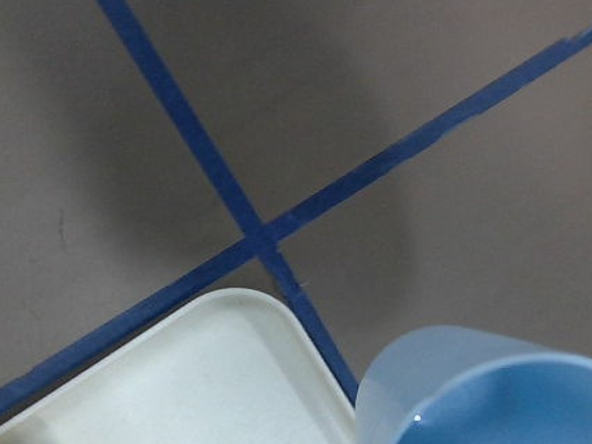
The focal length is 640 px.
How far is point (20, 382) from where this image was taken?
0.281 meters

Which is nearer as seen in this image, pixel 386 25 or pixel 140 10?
pixel 140 10

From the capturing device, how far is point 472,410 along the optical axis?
0.214 meters

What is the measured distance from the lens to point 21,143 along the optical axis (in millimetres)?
275

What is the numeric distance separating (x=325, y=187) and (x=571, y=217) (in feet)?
0.429

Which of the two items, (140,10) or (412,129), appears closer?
(140,10)

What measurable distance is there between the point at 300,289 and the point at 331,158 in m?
0.063

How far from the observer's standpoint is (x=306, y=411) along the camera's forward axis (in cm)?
30.3

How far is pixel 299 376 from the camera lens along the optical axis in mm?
301

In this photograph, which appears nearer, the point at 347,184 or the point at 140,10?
the point at 140,10

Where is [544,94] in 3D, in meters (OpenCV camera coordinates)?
(0.122, -0.063, 0.317)

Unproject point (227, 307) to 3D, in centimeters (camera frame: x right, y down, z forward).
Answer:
(-3.1, 3.9, 29.1)

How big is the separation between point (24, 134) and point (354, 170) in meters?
0.144

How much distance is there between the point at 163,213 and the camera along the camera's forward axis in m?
0.288

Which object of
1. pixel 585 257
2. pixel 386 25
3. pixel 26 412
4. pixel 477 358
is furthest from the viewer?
pixel 585 257

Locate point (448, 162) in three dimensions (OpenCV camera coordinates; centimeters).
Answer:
(7.4, -2.9, 31.1)

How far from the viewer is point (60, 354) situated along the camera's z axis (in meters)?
0.284

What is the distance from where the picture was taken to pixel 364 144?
30.2cm

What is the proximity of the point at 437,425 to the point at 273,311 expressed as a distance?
4.00 inches

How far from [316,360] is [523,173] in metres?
0.139

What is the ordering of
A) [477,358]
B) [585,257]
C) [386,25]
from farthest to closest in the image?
[585,257]
[386,25]
[477,358]

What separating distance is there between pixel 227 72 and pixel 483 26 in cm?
12.3

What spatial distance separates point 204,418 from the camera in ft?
0.968
